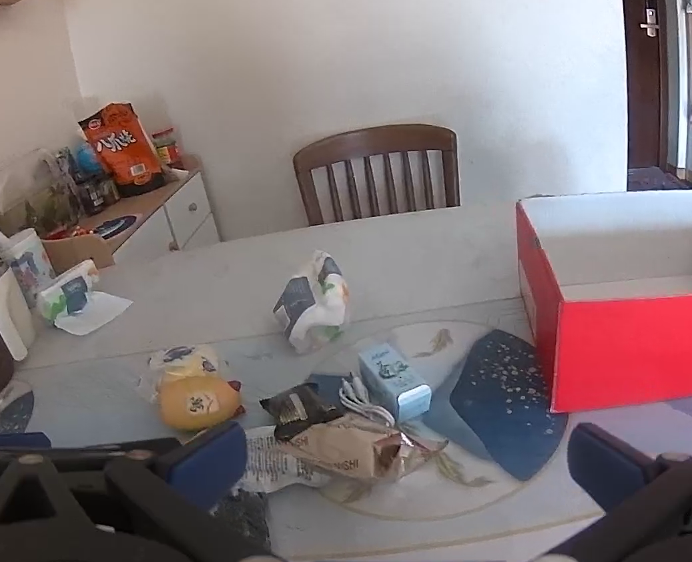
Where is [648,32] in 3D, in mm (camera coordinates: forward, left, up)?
(2433, -1845, 1634)

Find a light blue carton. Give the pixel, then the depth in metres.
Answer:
(395, 377), 0.404 metres

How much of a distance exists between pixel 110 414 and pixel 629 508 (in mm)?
533

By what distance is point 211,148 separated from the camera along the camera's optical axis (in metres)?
1.404

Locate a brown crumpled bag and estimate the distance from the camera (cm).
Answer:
[354, 451], 31.8 cm

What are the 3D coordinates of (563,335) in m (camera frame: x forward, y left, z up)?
(0.327, -0.154, -0.038)

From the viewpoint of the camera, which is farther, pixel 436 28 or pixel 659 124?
pixel 659 124

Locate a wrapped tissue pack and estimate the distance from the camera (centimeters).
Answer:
(314, 301), 49.3 centimeters

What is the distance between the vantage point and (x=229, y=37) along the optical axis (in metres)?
1.245

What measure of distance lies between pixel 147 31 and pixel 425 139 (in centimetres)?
87.5

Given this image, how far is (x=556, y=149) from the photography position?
134.7cm

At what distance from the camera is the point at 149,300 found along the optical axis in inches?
28.16

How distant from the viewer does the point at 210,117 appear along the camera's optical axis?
53.53 inches

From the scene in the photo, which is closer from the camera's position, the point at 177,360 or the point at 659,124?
the point at 177,360

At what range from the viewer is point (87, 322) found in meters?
0.678

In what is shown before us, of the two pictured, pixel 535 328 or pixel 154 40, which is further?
pixel 154 40

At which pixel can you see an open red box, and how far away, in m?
(682, 334), 0.306 m

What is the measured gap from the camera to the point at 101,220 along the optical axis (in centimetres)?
111.4

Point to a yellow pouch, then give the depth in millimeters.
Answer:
(198, 400), 412 millimeters

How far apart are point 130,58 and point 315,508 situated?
139.6 cm

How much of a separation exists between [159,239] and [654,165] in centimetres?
314.8

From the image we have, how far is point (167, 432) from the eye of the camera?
444 mm
